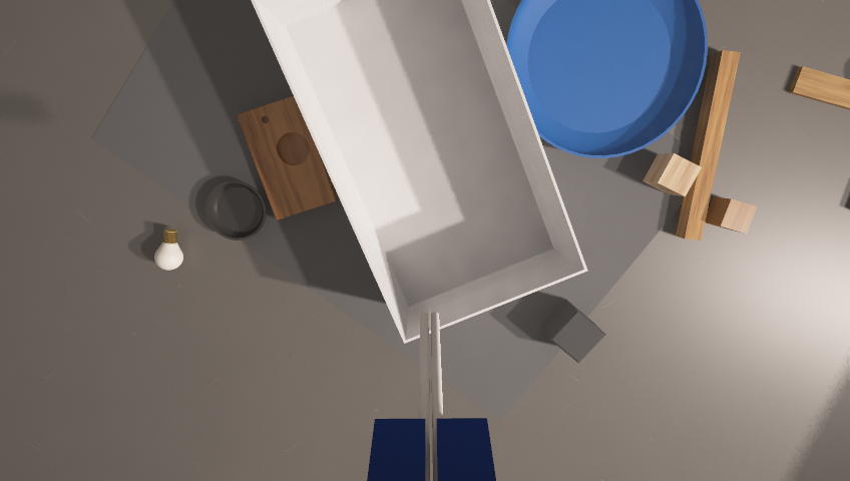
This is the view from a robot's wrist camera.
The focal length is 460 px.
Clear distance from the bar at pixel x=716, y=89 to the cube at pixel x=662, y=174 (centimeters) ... 0.6
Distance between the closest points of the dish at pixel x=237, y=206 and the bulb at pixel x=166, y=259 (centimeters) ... 3.2
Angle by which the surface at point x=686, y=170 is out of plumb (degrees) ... 90
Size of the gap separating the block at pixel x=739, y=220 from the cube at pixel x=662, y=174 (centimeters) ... 4.1
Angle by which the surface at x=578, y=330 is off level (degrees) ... 0
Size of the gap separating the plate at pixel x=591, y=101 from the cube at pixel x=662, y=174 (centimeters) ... 1.7
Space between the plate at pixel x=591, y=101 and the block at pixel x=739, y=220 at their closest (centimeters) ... 8.5
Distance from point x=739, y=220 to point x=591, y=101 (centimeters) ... 17.4
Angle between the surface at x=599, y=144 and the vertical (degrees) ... 61
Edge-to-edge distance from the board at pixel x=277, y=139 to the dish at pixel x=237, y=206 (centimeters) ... 0.4
